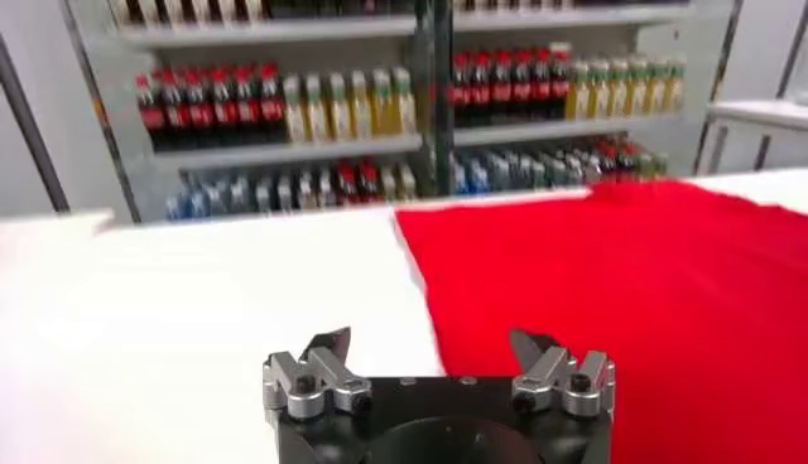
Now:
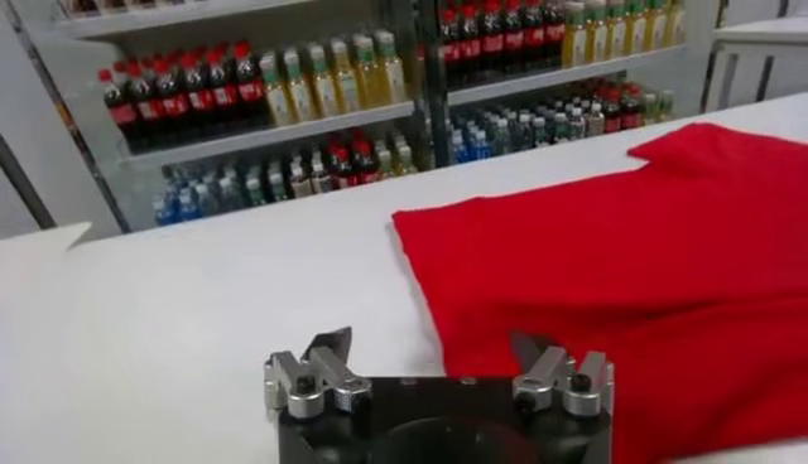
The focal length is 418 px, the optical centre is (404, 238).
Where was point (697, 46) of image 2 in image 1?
[692, 116]
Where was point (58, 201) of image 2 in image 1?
[78, 190]
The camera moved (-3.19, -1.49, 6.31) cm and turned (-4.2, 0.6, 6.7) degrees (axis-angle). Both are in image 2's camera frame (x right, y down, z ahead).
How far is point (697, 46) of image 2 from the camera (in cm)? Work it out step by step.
Match in image 1: (692, 116)
Lens distortion: small
Without the rotation = (692, 116) rotated by (4.2, -0.6, -6.7) degrees = (675, 49)
Disparity in x = 675 - 697 = -22 px
Pixels from centre = 675 - 404 = 271 px
Depth = (focal length * move right - pixels from centre * move ahead) / disparity = (418 * (-3.19) - 271 * 6.31) / (-22) = (-1333.42 - 1710.01) / (-22) = -3043.43 / (-22) = 138.3 cm
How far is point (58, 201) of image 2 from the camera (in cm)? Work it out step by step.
Match in image 1: (78, 190)
Lens distortion: small
Without the rotation = (78, 190) rotated by (4.2, -0.6, -6.7) degrees = (63, 198)
Disparity in x = 63 - 58 = 5 px, too small to triangulate
Estimated depth ~ 182.6 cm
